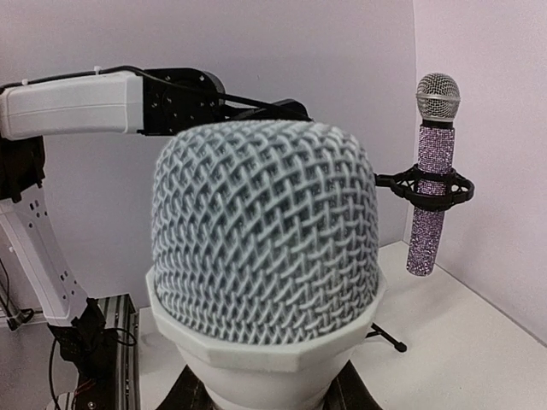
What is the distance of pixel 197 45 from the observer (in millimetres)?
456

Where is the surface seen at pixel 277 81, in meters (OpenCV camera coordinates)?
(0.019, -0.236, 0.527)

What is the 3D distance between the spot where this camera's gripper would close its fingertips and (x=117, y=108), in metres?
0.229

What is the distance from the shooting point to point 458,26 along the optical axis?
0.458 meters

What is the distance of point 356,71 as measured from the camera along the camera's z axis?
0.571m

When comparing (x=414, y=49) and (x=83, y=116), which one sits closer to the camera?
(x=83, y=116)

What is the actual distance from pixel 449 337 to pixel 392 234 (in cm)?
37.5

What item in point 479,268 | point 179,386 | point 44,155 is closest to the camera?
point 179,386

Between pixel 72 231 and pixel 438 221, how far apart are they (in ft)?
2.043

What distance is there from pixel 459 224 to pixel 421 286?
0.175m

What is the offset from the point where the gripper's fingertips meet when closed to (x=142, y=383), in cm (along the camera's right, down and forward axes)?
(-20.9, 24.7, 30.6)

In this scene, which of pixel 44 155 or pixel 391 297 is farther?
pixel 391 297

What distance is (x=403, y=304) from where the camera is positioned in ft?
1.796

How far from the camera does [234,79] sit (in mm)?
500

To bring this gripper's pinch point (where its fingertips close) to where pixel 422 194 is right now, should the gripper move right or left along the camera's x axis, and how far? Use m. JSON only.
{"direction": "right", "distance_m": 0.170}

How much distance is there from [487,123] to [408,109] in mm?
219

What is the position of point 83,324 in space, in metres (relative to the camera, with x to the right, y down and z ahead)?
(-0.266, 0.171, 0.344)

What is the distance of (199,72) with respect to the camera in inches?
8.60

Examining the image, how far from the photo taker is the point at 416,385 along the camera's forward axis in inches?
14.40

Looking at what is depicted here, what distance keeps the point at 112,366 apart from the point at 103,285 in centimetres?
20.3

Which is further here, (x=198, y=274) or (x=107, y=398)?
(x=107, y=398)

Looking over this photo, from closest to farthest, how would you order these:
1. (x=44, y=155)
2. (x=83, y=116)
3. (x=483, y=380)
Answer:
(x=83, y=116) < (x=44, y=155) < (x=483, y=380)

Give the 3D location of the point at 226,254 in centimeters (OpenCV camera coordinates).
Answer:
(-0.6, 0.7, 4.2)

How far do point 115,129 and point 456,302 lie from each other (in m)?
0.674

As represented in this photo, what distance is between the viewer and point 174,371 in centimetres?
7.4

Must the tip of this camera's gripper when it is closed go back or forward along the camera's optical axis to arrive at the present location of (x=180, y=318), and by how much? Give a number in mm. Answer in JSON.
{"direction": "back", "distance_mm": 46}

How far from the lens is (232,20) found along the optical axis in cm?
45.7
